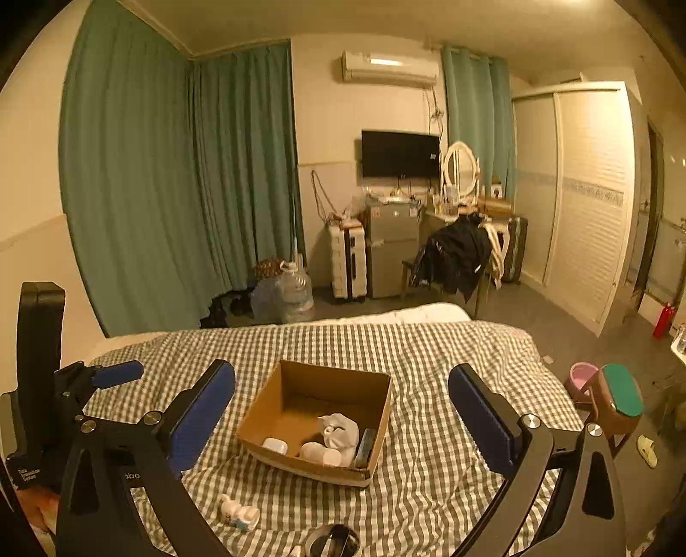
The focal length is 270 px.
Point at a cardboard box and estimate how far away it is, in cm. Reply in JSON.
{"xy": [299, 393], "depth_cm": 53.5}
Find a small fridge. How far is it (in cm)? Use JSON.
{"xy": [391, 225], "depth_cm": 205.4}
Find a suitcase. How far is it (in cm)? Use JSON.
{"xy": [518, 225], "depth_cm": 209.2}
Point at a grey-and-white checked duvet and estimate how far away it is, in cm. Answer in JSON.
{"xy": [432, 486], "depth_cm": 34.5}
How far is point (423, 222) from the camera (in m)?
2.29
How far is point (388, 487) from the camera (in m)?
0.34
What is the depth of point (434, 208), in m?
2.19
